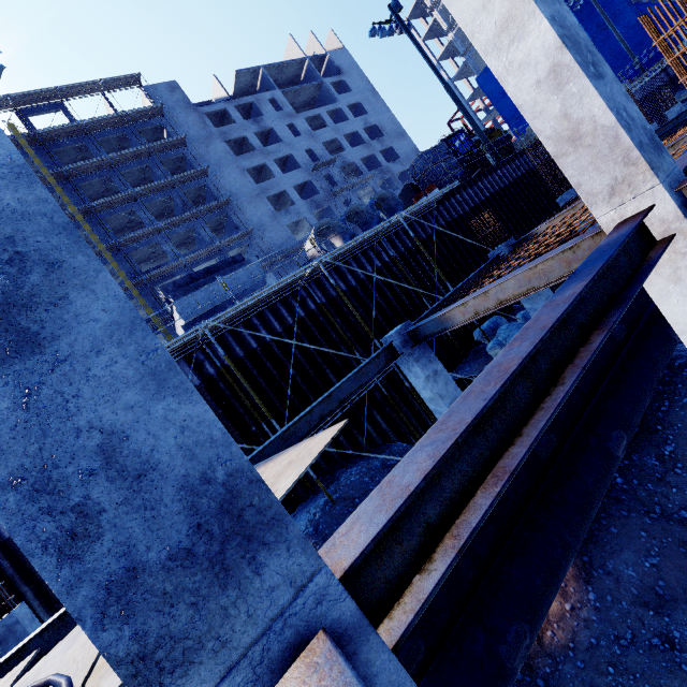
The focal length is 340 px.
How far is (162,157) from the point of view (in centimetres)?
3653

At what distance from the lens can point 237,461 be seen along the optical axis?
122cm

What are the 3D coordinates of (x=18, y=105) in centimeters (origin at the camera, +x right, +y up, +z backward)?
(-3015, 2207, -3189)

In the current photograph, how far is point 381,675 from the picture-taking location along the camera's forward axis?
4.00 ft

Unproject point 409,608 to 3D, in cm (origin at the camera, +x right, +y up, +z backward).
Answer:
(29, -115, -150)

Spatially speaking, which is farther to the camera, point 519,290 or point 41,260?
point 519,290

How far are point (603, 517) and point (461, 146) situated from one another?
85.9 feet

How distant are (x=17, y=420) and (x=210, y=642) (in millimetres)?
892

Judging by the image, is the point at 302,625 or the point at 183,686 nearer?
the point at 183,686

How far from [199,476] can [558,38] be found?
15.4 feet

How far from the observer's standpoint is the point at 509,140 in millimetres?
23562

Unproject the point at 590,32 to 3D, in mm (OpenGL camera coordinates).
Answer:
(28340, 35594, -39344)

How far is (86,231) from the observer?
1171 inches

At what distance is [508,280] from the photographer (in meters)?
5.33

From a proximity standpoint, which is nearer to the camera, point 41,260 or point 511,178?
point 41,260

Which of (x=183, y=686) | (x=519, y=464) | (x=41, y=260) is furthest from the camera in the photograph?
(x=519, y=464)

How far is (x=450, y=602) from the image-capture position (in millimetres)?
3832

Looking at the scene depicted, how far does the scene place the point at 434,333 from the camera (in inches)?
283

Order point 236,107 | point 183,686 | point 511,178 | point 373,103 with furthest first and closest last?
point 373,103
point 236,107
point 511,178
point 183,686

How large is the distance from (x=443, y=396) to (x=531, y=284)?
345cm

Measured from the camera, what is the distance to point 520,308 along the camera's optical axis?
16000mm

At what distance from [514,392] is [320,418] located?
16.5 feet

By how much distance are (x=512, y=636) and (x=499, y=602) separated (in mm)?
291
